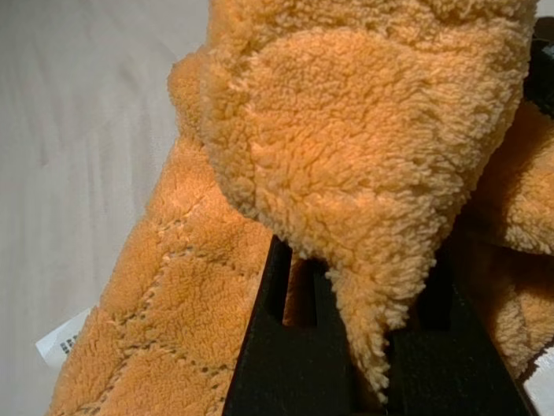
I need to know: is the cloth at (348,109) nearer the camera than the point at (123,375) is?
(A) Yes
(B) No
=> A
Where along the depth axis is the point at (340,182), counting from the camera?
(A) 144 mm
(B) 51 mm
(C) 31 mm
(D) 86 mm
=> D
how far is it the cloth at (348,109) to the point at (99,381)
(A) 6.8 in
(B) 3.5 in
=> B
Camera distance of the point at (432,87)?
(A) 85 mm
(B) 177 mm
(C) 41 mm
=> A
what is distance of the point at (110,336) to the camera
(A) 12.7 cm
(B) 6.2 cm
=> A
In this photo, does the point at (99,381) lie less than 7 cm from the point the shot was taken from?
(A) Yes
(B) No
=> B
